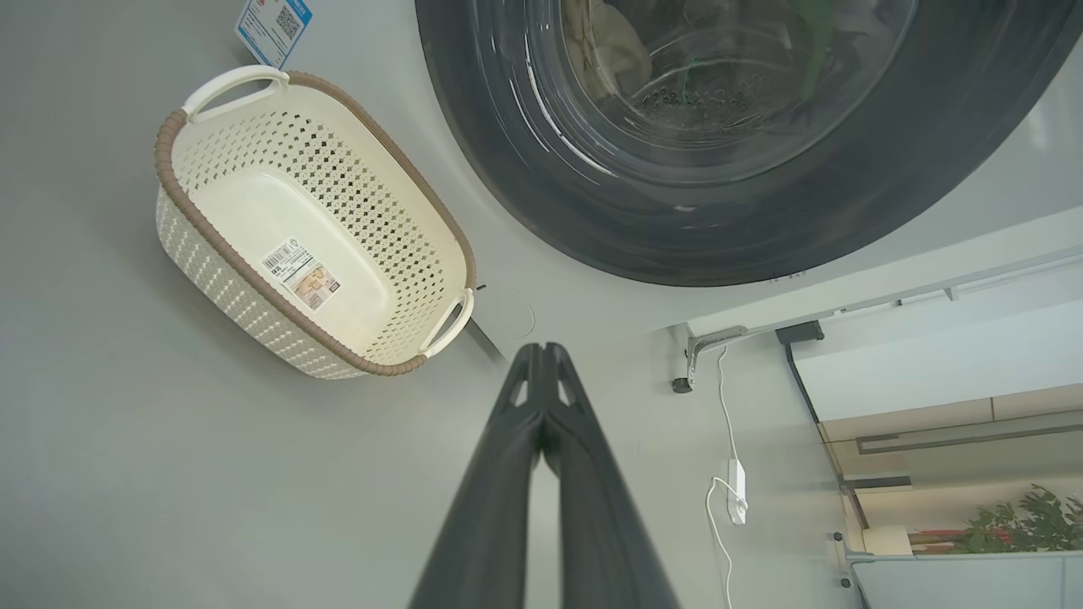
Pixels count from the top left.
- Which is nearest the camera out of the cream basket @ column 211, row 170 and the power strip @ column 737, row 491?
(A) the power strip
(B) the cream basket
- B
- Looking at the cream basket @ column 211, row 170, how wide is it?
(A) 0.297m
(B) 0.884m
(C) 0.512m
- A
